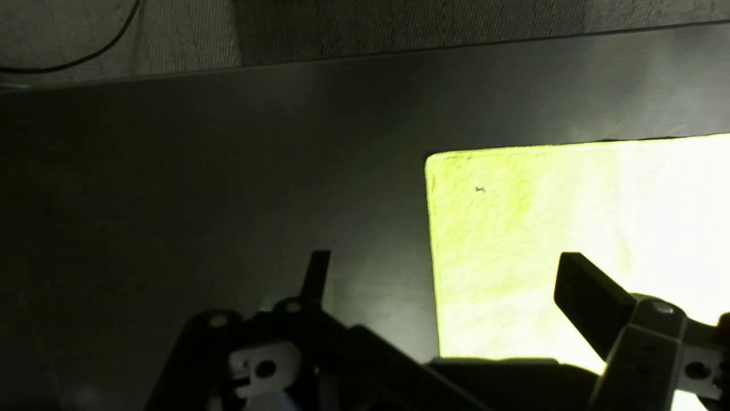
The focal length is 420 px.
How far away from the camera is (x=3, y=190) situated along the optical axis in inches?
14.68

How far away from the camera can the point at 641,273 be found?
0.386m

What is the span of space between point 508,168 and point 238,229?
0.246m

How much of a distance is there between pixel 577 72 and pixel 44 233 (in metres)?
0.485

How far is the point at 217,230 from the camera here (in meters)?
0.383

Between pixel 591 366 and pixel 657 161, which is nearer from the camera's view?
pixel 657 161

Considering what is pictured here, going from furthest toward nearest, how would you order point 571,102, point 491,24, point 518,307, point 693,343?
point 491,24
point 518,307
point 571,102
point 693,343

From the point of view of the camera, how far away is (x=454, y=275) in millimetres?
393

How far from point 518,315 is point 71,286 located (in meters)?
0.433

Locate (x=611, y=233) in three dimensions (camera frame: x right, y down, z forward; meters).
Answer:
(0.217, 0.022, 0.374)

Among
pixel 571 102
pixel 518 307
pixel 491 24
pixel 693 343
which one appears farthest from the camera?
pixel 491 24

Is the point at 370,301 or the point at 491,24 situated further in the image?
the point at 491,24

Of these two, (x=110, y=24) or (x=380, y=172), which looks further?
(x=110, y=24)

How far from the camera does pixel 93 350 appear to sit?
0.431 meters

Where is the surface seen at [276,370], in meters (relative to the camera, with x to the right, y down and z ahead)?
(-0.025, 0.045, 0.115)

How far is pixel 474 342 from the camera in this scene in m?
0.417

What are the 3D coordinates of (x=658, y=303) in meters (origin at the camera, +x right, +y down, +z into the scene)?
(0.081, 0.027, 0.117)

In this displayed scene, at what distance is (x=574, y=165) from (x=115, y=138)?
0.390m

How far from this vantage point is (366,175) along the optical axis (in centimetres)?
36.3

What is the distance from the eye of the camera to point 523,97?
1.107 feet

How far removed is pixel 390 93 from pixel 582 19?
984 mm

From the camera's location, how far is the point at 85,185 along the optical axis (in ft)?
1.214

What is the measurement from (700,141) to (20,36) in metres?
1.479
